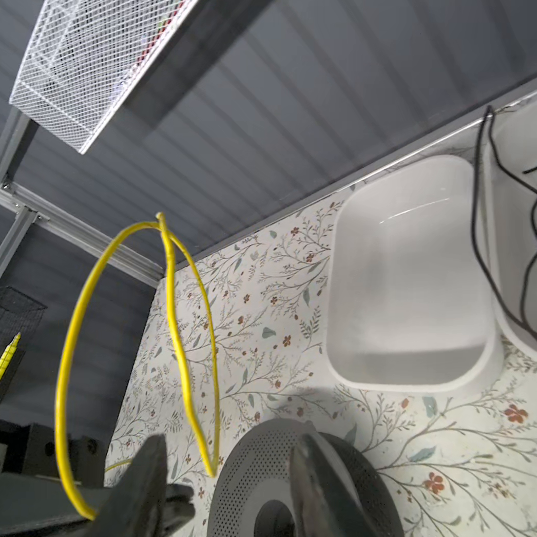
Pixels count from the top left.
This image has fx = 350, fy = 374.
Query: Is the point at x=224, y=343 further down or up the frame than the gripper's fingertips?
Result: up
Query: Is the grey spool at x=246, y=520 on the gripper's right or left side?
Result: right
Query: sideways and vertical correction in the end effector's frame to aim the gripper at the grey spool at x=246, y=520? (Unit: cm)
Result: 2.0 right, 30.9 down
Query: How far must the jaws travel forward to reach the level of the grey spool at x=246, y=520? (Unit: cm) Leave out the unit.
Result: 14.6
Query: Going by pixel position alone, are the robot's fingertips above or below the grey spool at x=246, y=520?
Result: above
